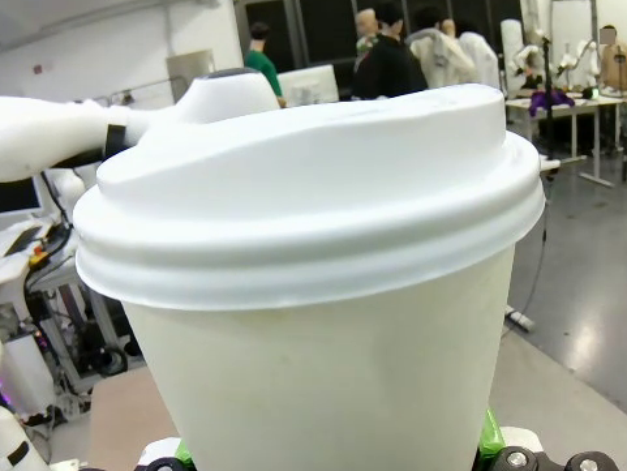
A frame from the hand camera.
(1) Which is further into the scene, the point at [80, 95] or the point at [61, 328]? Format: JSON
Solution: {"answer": "point at [80, 95]"}
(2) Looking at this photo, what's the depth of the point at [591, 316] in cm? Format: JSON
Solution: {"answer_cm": 229}
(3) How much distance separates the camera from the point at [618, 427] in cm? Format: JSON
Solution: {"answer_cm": 148}
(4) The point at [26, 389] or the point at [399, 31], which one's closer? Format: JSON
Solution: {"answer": "point at [26, 389]"}
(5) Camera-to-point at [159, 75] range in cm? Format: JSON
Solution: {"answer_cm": 563}
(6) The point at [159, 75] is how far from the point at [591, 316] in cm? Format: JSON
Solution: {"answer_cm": 542}
